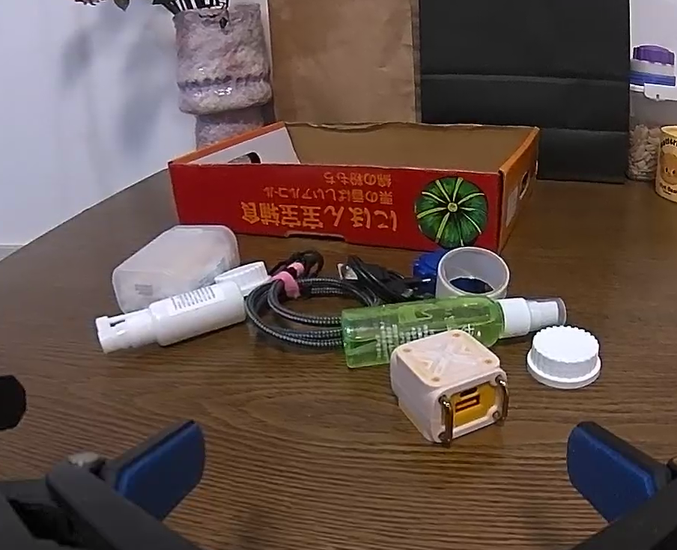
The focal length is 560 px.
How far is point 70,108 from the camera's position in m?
0.940

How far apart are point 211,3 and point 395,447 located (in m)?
0.645

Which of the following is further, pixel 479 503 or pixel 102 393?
pixel 102 393

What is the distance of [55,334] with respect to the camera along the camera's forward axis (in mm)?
376

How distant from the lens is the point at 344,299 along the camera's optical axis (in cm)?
38.9

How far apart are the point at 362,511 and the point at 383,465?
2.9 cm

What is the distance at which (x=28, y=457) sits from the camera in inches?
9.95

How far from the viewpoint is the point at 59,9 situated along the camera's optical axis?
2.827 ft

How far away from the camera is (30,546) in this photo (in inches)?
2.26

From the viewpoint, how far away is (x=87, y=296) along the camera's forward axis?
435 millimetres

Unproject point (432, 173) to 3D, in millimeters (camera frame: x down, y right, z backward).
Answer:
(-79, 72, -422)

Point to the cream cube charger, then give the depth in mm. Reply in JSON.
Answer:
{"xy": [447, 387], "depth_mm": 232}

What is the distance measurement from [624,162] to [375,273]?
0.412m

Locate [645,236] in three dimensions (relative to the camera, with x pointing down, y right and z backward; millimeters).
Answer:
(-37, 276, -450)

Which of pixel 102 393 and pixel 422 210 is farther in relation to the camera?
pixel 422 210

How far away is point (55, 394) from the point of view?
0.306 metres

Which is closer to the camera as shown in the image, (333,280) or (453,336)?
(453,336)

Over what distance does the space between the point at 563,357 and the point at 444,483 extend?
9.8 centimetres
